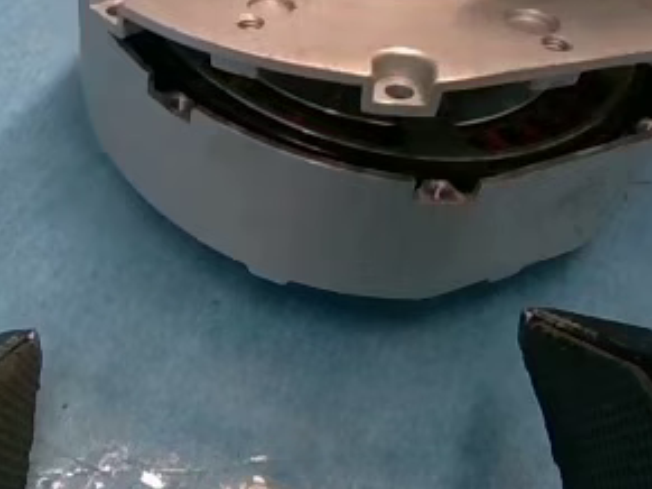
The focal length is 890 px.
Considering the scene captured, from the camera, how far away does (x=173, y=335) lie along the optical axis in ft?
0.412

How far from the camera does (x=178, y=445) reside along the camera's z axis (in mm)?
115

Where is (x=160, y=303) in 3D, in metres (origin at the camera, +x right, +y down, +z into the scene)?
(-0.024, 0.009, 0.128)

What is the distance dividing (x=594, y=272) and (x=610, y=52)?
5.8 cm

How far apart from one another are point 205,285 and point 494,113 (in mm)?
49

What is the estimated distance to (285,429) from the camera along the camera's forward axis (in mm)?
121

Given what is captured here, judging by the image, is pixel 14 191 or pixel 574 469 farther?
pixel 14 191

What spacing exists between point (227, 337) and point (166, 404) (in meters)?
0.014

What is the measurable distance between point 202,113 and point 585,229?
58 millimetres

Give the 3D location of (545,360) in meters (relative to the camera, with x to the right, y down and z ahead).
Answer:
(0.026, 0.014, 0.110)

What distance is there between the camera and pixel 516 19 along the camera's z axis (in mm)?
103

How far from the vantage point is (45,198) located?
136mm

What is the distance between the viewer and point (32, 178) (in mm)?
138

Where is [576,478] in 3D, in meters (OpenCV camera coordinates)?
(0.028, 0.026, 0.102)

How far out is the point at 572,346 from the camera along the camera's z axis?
102 millimetres

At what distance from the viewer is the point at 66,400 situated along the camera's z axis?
4.56 inches

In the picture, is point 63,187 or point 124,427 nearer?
point 124,427

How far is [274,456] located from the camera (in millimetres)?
118

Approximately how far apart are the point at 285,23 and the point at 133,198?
49mm
